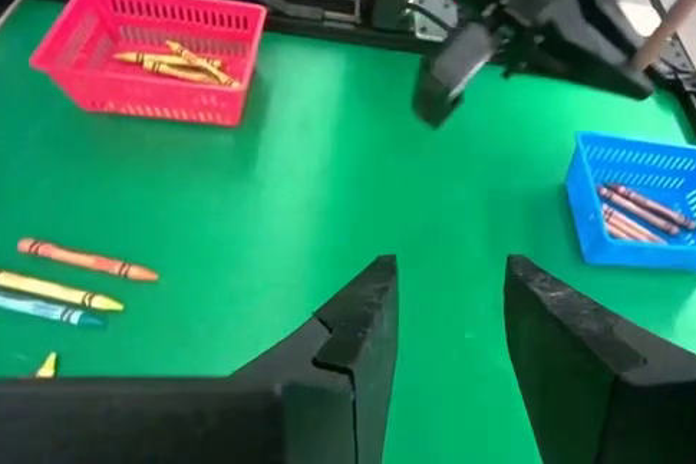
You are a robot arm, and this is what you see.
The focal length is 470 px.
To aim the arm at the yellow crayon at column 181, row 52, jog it 22 centimetres to the left and 3 centimetres up.
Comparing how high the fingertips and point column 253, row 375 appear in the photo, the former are higher.
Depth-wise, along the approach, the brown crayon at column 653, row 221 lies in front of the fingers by 30 centimetres.
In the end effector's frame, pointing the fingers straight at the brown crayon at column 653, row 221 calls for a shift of 21 centimetres to the right and 11 centimetres down.
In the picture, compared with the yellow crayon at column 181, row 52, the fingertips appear lower.
